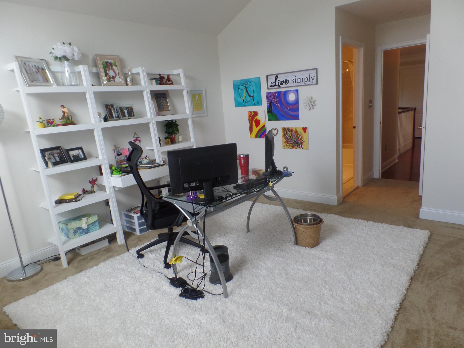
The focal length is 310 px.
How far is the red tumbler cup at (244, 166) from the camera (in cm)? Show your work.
Edges: (243, 153), (244, 175)
Actual span ≈ 21.5 cm
Span in the image = √((244 - 243)² + (175 - 153)²) = 22 px
Depth = focal length × actual span / span in the image = 310 × 21.5 / 22 = 303.0 cm
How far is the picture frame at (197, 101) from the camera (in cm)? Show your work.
Edges: (196, 89), (199, 116)
Actual span ≈ 39.9 cm
Span in the image = √((199 - 196)² + (116 - 89)²) = 27 px
Depth = focal length × actual span / span in the image = 310 × 39.9 / 27 = 458.1 cm
